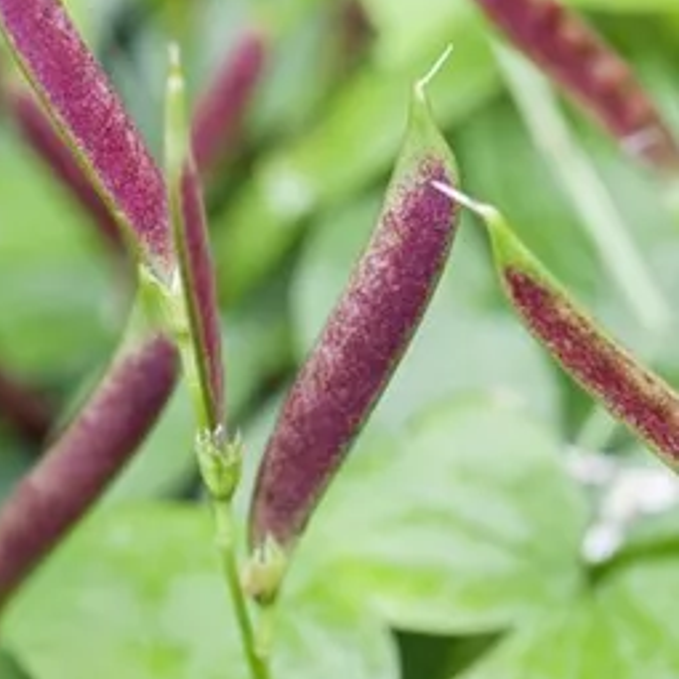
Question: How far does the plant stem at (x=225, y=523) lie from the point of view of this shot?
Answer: It's about 304 millimetres away.

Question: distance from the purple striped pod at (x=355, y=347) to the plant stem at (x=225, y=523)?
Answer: The distance is about 26 millimetres.

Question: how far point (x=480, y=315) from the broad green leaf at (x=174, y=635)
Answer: Best guess: 88 millimetres.

